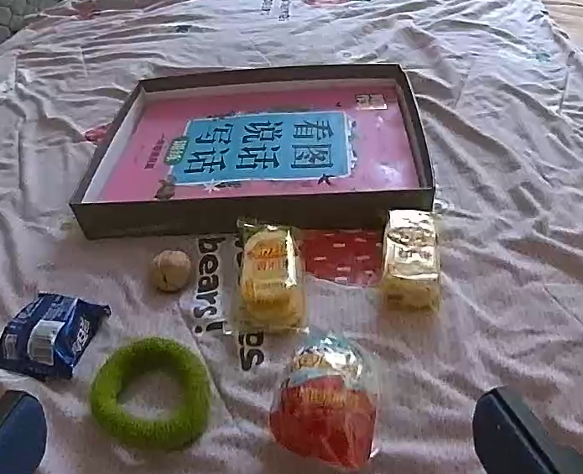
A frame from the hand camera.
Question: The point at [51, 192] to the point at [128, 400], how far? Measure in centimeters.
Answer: My estimate is 27.6cm.

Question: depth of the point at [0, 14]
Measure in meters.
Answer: 0.925m, roughly.

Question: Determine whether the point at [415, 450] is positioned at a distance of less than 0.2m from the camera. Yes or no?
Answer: no

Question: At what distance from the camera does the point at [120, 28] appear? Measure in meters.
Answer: I'd estimate 0.788m.

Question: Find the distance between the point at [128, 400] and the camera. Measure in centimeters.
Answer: About 29.4cm.

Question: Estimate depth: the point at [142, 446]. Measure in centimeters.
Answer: 26.1cm, roughly.

